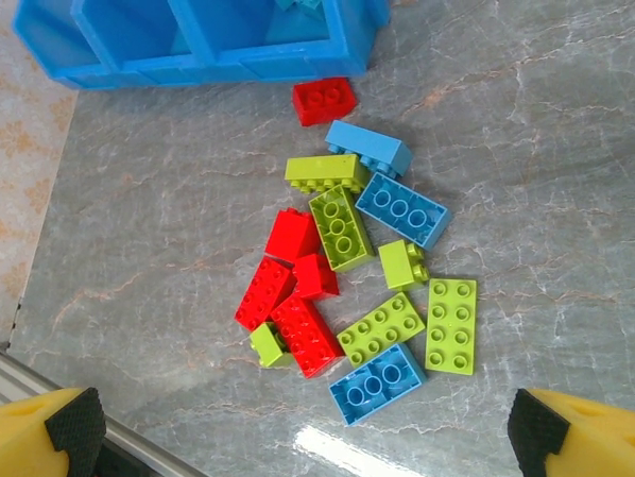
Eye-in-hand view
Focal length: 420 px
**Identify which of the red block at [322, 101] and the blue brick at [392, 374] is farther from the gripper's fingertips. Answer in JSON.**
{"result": "red block"}

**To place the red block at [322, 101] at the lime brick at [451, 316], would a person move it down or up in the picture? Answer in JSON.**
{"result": "down"}

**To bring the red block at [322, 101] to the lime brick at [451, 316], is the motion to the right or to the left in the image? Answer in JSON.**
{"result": "right"}

